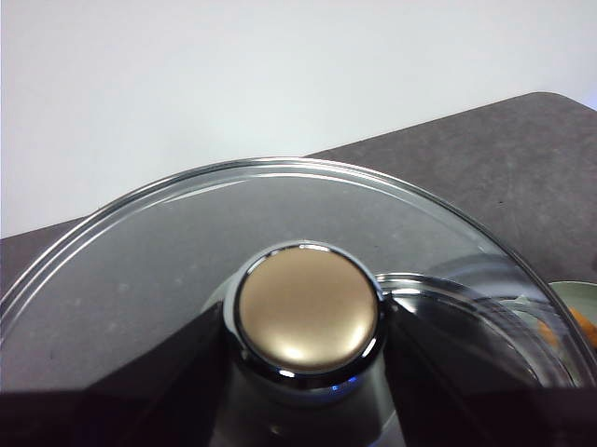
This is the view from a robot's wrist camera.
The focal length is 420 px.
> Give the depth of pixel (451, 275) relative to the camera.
Around 174 mm.
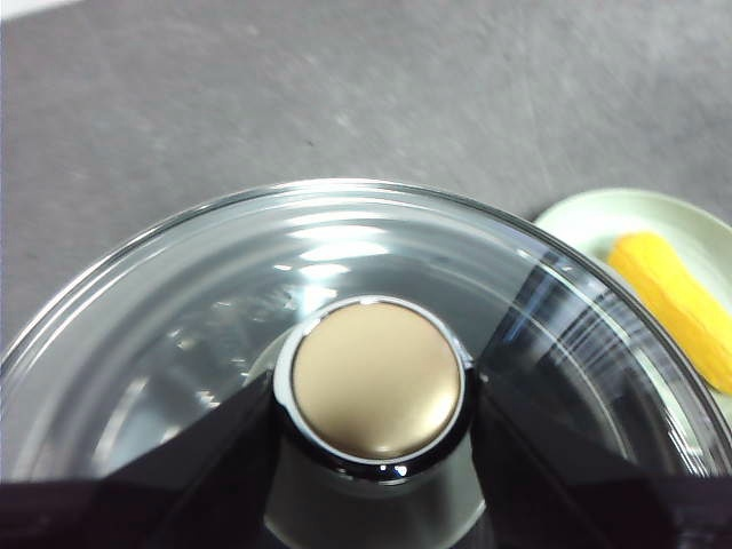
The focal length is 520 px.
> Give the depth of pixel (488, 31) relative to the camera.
Around 550 mm.
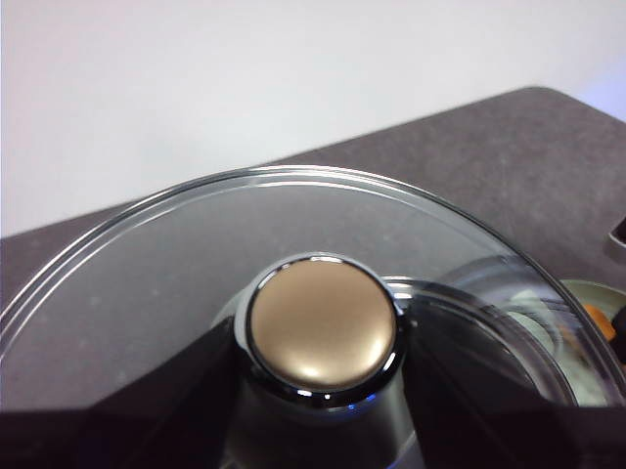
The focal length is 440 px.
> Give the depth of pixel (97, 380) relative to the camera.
Around 165 mm.
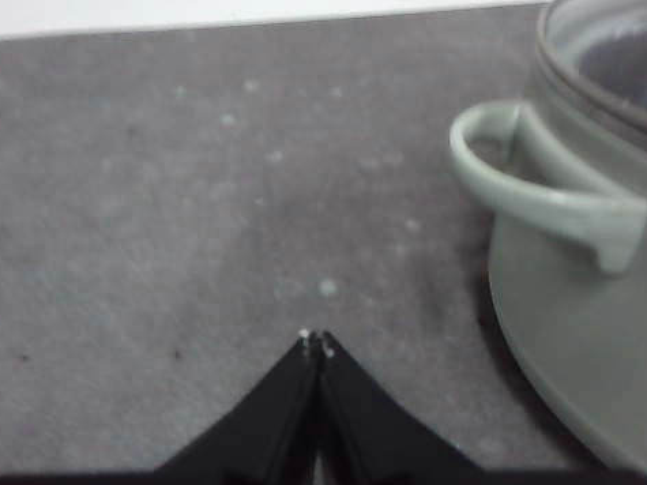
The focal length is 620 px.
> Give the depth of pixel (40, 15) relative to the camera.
Around 708 mm.
